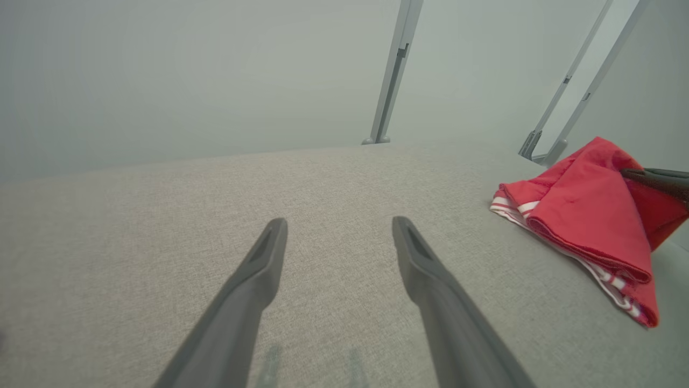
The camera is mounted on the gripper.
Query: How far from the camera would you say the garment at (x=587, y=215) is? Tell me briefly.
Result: The z-distance from the camera to the garment at (x=587, y=215) is 29.5 centimeters.
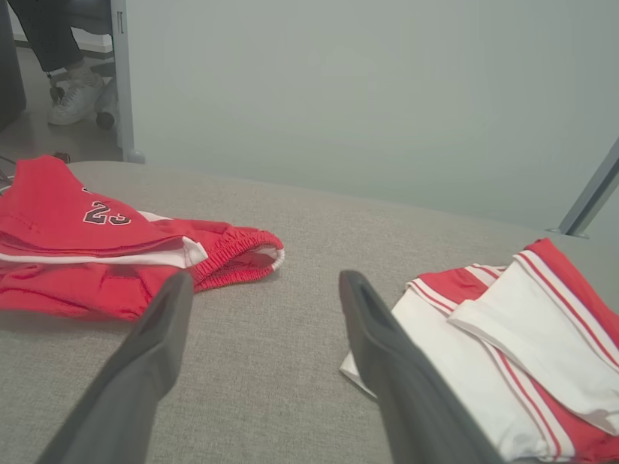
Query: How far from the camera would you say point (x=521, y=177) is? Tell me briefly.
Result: The z-distance from the camera to point (x=521, y=177) is 82.6 centimeters.
